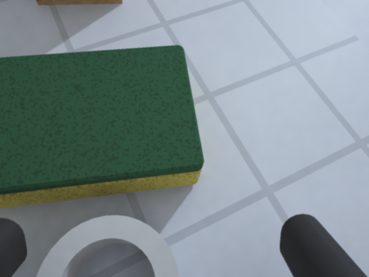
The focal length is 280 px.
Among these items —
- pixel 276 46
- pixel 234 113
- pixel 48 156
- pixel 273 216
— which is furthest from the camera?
pixel 276 46

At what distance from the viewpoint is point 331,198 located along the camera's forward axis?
12.9 centimetres

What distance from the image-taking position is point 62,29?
16.5 centimetres

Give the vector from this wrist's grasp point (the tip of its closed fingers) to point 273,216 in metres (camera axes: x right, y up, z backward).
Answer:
(0.050, 0.000, -0.027)

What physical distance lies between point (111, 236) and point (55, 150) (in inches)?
1.50

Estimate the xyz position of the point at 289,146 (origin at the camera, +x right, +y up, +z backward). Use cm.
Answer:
(5.2, -0.4, -14.0)

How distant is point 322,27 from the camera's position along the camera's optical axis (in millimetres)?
177

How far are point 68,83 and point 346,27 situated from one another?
16.9 cm

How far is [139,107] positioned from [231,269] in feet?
0.248

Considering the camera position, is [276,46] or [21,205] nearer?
[21,205]

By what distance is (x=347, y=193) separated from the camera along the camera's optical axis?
0.131 metres

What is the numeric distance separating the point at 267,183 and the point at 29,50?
0.146 metres

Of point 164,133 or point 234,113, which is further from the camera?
point 234,113

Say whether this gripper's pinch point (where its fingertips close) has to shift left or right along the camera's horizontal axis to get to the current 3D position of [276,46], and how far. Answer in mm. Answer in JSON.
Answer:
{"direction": "right", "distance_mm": 65}

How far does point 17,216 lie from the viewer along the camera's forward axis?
11.9cm

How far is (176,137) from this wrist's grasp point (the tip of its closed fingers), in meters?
0.038

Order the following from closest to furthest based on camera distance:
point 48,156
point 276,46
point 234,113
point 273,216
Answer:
point 48,156, point 273,216, point 234,113, point 276,46

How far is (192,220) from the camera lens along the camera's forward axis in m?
0.122

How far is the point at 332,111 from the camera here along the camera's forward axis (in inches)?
5.90

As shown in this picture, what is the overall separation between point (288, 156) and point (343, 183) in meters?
0.028

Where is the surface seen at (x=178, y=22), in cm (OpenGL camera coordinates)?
(-0.4, 7.1, -17.2)

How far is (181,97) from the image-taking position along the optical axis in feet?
0.389

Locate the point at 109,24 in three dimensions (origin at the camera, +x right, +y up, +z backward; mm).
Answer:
(-45, 68, -169)

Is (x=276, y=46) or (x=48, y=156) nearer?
(x=48, y=156)

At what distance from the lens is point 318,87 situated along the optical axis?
156mm

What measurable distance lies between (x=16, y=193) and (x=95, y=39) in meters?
0.098
